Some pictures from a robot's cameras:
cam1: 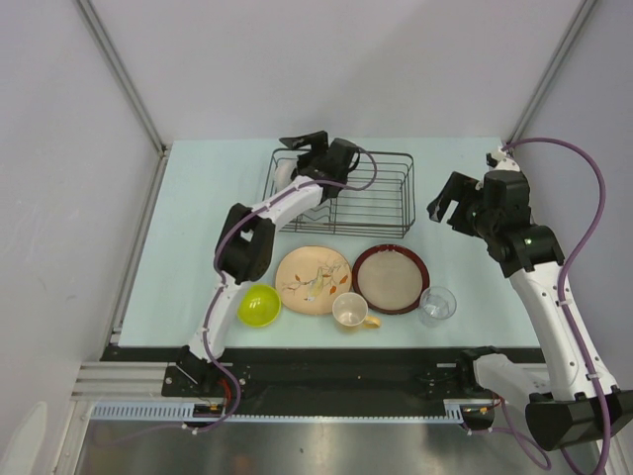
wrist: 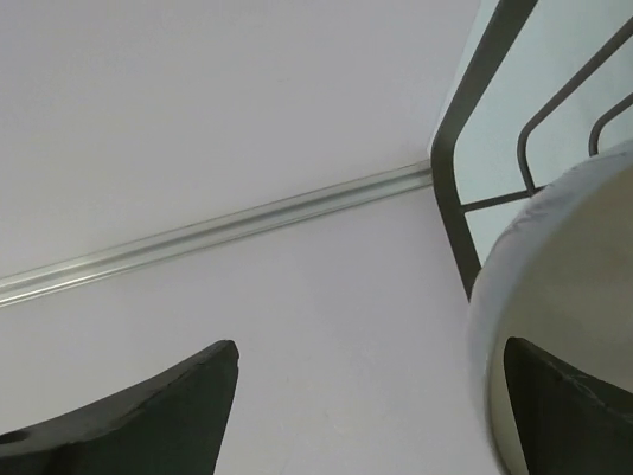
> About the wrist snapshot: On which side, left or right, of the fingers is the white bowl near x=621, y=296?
right
